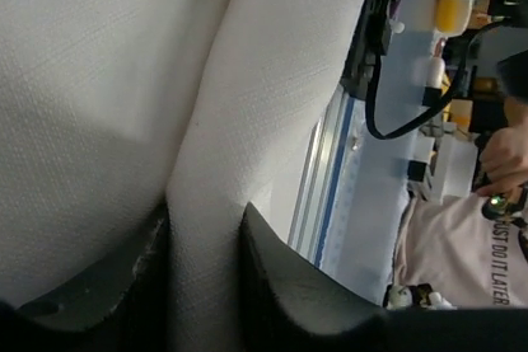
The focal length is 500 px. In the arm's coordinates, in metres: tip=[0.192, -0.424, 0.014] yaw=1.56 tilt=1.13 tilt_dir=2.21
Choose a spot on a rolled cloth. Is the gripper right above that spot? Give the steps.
Rolled cloth: pixel (204, 160)
Going straight down, the gripper lands at: (187, 208)
Offset right in the image ≈ -0.010 m, ignoring height (the point only appears right of the landing spot because of the viewpoint)
Offset up in the image ≈ 0.021 m
Image right, in the arm's axes = (cos(yaw), sin(yaw)) = (cos(1.56), sin(1.56)) = (0.011, 1.000)
Image up, in the arm's axes = (-sin(yaw), cos(yaw)) = (-1.000, 0.011)
Move = offset right × image right + offset up × image up = -0.010 × (0.011, 1.000) + 0.021 × (-1.000, 0.011) = (-0.021, -0.010) m
New position = tip + move = (0.192, -0.424) + (-0.021, -0.010) = (0.171, -0.434) m
Distance to move = √((-0.021)² + (-0.010)²) = 0.023 m
Lined up (within 0.02 m)? 0.023 ≥ 0.02, so no
